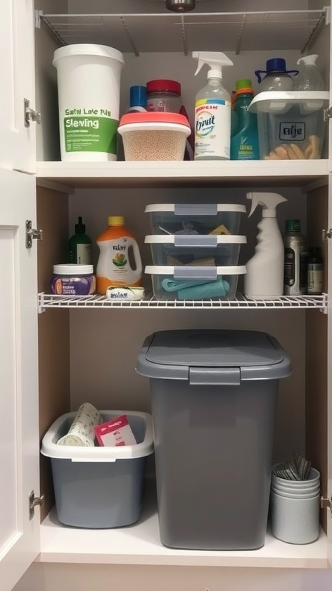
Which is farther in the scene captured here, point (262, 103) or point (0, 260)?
point (262, 103)

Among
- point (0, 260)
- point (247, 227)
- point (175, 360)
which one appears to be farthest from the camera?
point (247, 227)

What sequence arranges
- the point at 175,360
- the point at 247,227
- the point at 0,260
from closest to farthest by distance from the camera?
the point at 0,260, the point at 175,360, the point at 247,227

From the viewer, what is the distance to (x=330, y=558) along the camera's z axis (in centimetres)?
142

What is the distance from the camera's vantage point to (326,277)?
152cm

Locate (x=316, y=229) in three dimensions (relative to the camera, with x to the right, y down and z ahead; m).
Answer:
(0.40, -0.17, 1.68)

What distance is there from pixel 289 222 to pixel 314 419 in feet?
1.73

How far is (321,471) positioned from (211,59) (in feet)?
3.49

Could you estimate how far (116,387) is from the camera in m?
1.91

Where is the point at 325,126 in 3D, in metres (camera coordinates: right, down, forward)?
(0.39, -0.41, 1.55)

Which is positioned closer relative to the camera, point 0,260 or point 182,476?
point 0,260

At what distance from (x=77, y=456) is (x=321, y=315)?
70cm

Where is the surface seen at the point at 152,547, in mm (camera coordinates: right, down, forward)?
(-33, 597, 1507)

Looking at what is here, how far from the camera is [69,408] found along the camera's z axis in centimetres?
192

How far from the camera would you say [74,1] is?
72.9 inches

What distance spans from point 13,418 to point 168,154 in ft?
2.31

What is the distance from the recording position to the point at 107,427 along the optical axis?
1.64 metres

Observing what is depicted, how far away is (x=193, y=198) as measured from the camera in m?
1.87

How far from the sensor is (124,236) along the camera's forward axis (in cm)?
170

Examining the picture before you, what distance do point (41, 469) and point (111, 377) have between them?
0.39m

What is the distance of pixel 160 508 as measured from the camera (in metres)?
1.51

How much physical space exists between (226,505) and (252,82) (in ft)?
3.76

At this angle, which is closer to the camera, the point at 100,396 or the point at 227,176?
the point at 227,176
